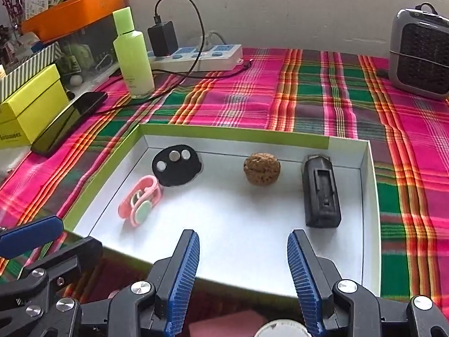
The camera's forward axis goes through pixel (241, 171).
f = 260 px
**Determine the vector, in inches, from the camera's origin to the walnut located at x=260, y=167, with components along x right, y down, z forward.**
(0.7, -0.1, 8.7)

